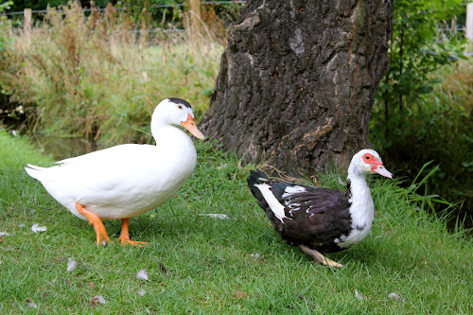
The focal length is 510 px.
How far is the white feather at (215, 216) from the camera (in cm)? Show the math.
Opposite edges: (198, 214), (228, 217)
Physical size ~ 24.7 cm
Size in the image = sqrt((228 - 198)**2 + (217 - 214)**2) = 30 px
Depth = focal length * physical size / size in the image = 510 * 24.7 / 30 = 419.9 cm
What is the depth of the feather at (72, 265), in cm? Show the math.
Opposite edges: (70, 257), (70, 272)
Physical size ~ 8.6 cm
Size in the image = 272 - 257 = 15 px
Depth = focal length * physical size / size in the image = 510 * 8.6 / 15 = 292.4 cm
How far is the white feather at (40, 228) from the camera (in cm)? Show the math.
Opposite edges: (31, 229), (46, 227)
Physical size ~ 11.2 cm
Size in the image = sqrt((46 - 31)**2 + (229 - 227)**2) = 15 px
Depth = focal length * physical size / size in the image = 510 * 11.2 / 15 = 380.8 cm
